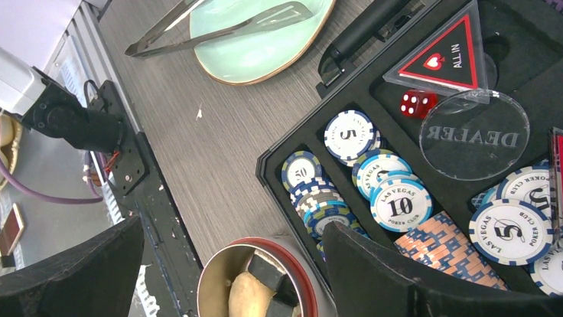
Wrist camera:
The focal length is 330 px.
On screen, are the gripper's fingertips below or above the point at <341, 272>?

The gripper's fingertips appear above the point at <341, 272> in the photo.

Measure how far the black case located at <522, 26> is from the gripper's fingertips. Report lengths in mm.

Around 224 mm to the black case located at <522, 26>.

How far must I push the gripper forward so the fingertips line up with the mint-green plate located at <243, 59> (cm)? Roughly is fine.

27 cm in the pointing direction.

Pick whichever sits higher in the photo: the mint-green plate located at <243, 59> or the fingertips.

In the photo, the mint-green plate located at <243, 59> appears higher than the fingertips.

